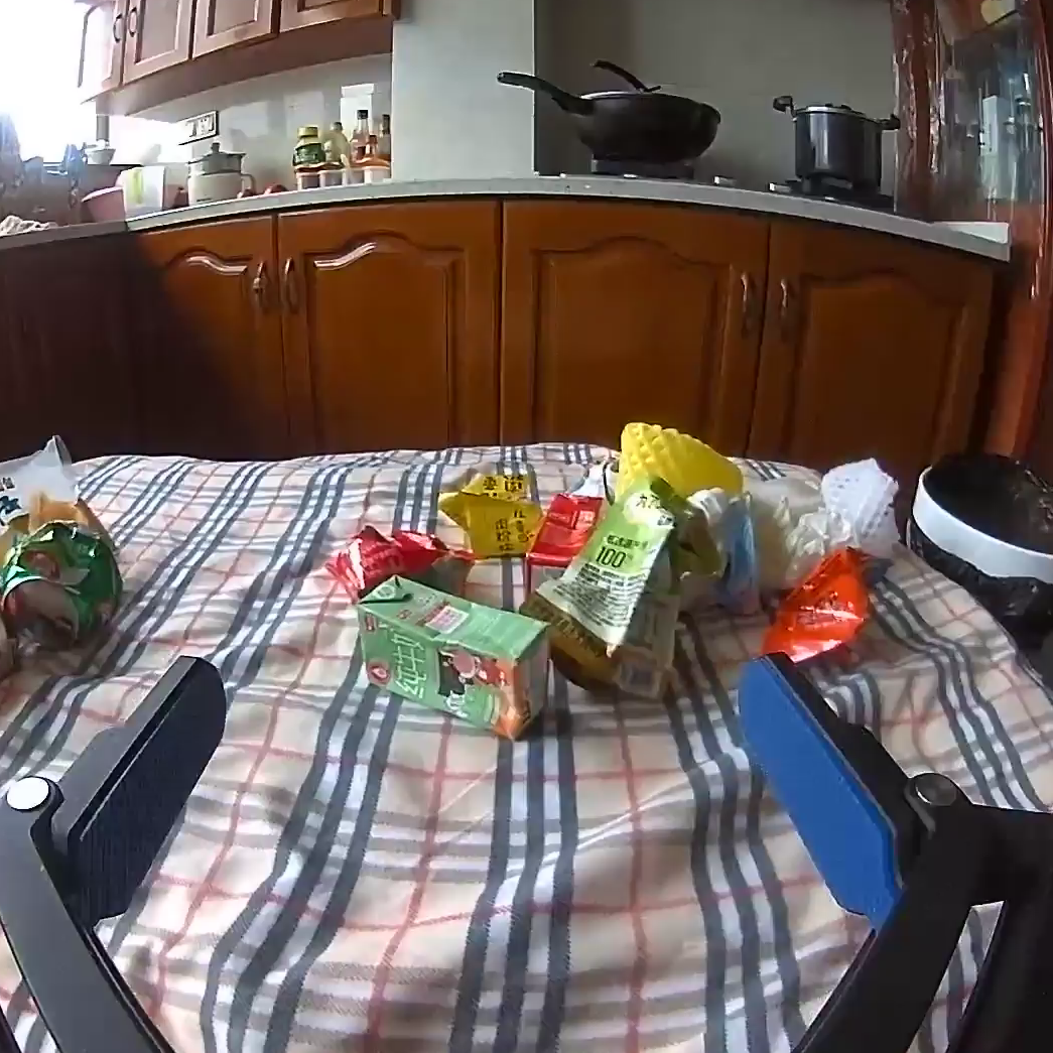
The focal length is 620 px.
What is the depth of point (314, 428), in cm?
125.1
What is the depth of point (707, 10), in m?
1.17
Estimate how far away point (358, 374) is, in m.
1.18
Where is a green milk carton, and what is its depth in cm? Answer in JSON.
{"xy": [449, 653], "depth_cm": 25.8}
